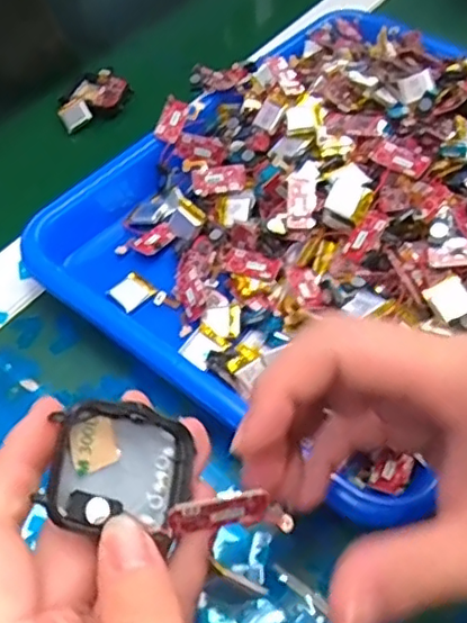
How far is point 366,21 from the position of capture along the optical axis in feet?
1.62

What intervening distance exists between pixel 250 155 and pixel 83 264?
0.386ft

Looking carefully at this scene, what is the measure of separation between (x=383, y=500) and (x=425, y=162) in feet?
0.59

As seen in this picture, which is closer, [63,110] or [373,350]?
[373,350]

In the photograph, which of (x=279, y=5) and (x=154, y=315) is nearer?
(x=154, y=315)

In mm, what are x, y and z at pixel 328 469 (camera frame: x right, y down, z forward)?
(35, 58, 247)

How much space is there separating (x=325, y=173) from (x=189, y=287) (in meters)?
0.10

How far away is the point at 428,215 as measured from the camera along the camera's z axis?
352 mm

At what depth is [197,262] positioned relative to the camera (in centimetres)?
37.1

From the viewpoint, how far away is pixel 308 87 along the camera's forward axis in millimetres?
422

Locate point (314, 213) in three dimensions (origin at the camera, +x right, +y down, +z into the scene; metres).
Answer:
(0.043, -0.053, 0.359)

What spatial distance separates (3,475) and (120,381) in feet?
0.52

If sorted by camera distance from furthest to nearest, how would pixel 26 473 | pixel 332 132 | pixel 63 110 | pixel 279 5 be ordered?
1. pixel 279 5
2. pixel 63 110
3. pixel 332 132
4. pixel 26 473

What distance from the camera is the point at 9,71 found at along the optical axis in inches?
48.77

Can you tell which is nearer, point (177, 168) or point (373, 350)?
point (373, 350)

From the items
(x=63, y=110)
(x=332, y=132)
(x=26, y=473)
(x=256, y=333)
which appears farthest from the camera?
(x=63, y=110)

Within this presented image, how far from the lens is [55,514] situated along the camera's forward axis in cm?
18.5

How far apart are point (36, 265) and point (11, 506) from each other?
0.19 m

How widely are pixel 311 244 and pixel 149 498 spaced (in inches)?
7.35

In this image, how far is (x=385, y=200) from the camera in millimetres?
352

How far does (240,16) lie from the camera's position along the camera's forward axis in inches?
53.33

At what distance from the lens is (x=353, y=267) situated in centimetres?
33.9

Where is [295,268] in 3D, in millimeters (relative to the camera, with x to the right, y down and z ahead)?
(32, -22, 349)
